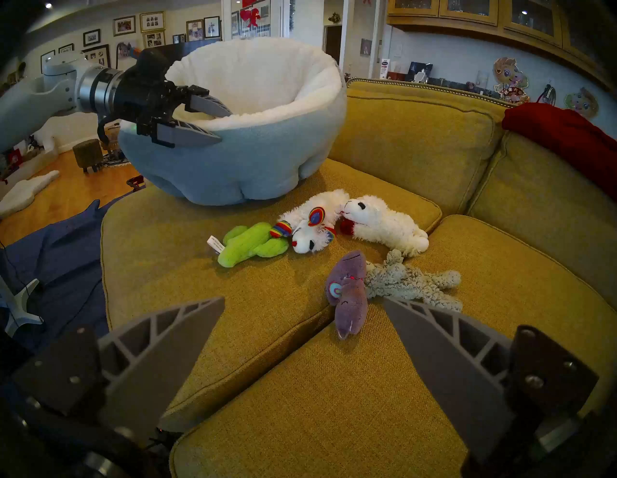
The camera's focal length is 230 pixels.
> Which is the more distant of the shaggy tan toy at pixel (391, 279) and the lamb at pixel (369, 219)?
The lamb sits farther back.
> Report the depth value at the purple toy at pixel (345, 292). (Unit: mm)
279 mm.
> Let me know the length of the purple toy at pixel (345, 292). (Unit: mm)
Roughly 100 mm at its longest.
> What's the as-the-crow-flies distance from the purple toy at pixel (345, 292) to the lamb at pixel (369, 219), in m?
Best guess: 0.158 m.
